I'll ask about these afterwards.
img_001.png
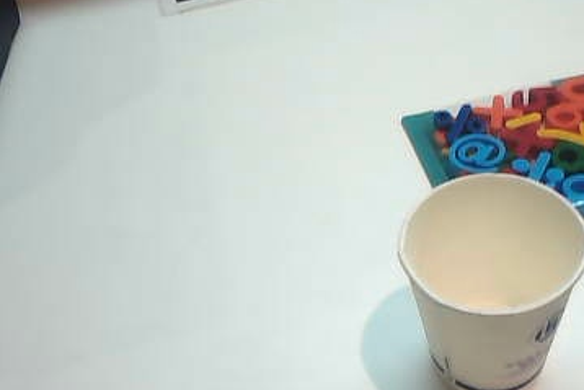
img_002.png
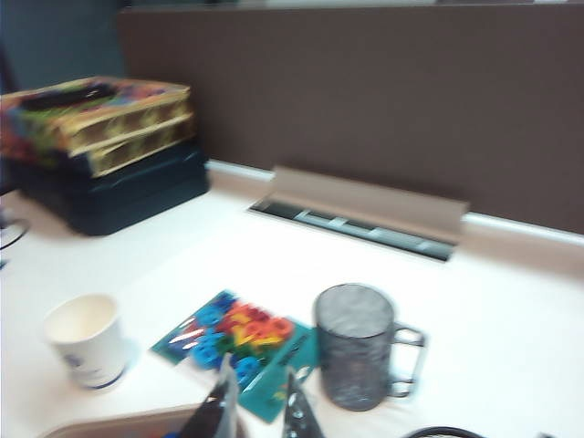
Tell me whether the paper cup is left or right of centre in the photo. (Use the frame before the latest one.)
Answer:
right
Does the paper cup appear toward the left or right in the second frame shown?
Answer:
left
